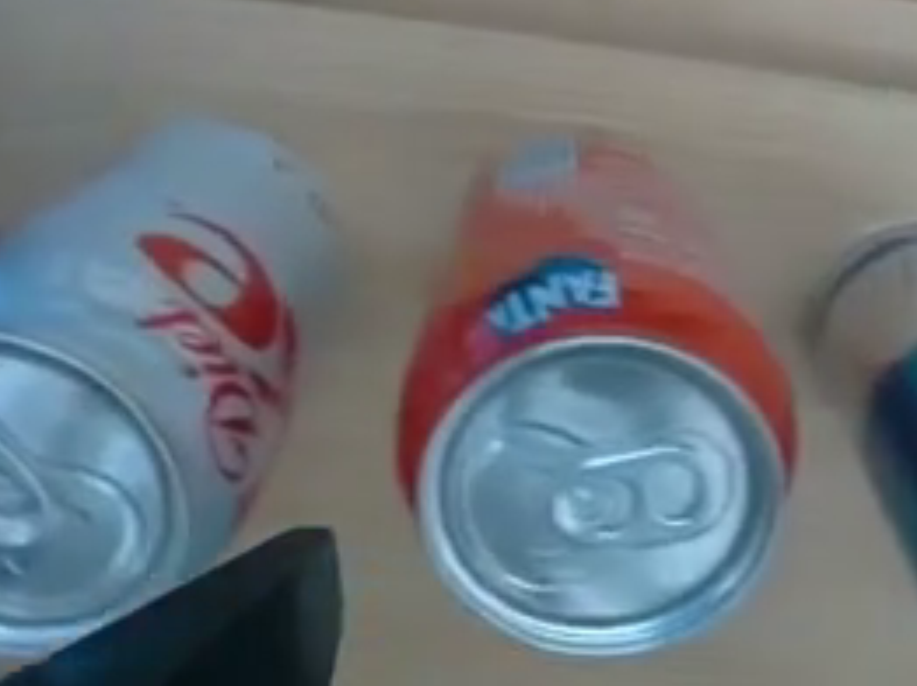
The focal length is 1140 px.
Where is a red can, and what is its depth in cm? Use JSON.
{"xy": [596, 400], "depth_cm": 16.3}
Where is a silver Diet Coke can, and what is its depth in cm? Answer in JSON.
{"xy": [43, 421], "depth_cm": 16.1}
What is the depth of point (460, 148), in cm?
26.7
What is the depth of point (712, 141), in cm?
27.0
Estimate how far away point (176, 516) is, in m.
0.167
